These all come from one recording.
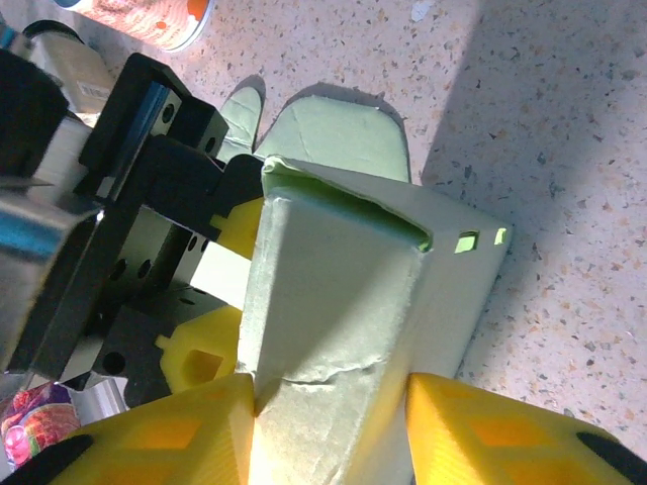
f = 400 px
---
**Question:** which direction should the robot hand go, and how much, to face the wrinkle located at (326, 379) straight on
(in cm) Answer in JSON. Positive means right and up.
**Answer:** {"right_cm": -0.1, "up_cm": 1.0}

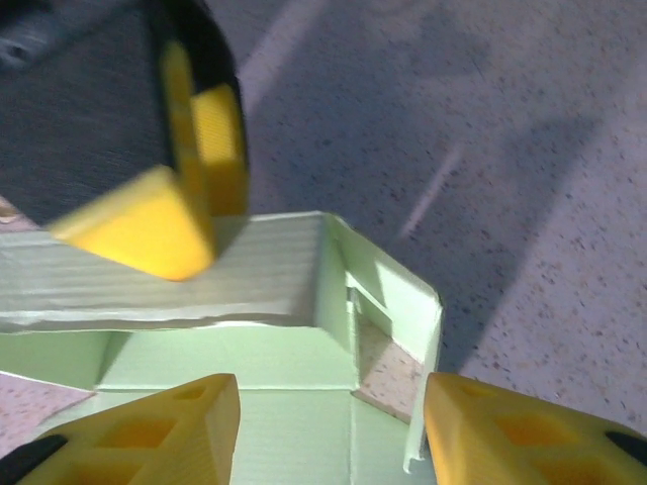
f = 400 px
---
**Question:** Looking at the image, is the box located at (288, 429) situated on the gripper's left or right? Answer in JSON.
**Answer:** {"estimate": "left"}

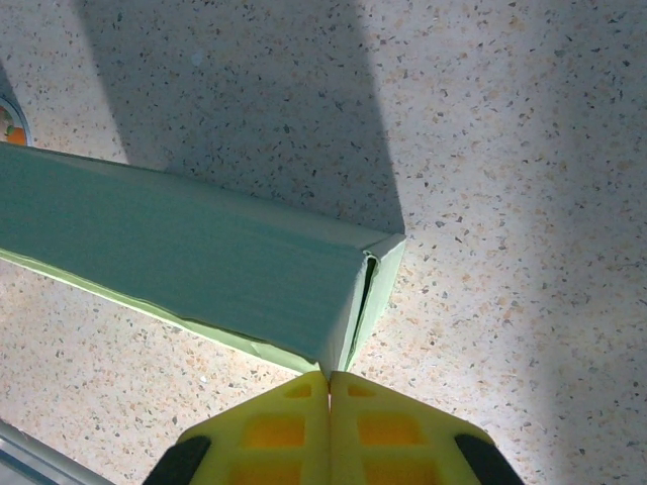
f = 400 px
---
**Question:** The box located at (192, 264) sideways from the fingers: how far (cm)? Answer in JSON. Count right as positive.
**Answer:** {"right_cm": -4.3}

